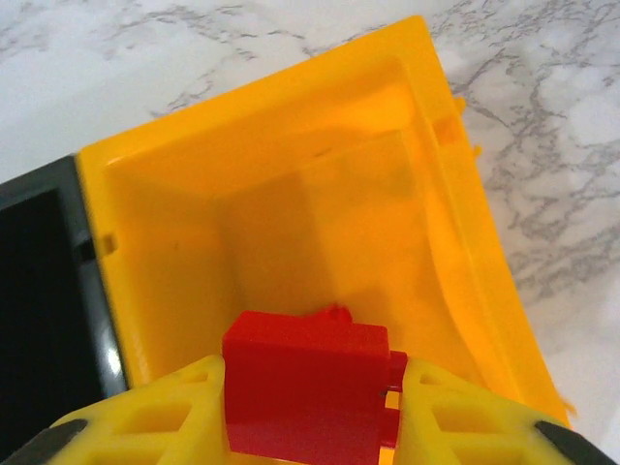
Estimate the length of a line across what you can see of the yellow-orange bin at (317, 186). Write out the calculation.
Actual size ≈ 11.9 cm
Edges: (120, 342), (490, 218)
Size in pixels = √((490 - 120)² + (342 - 218)²) = 390 px
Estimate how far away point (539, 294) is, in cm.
16.7
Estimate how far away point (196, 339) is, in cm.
14.0
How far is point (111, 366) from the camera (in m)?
0.125
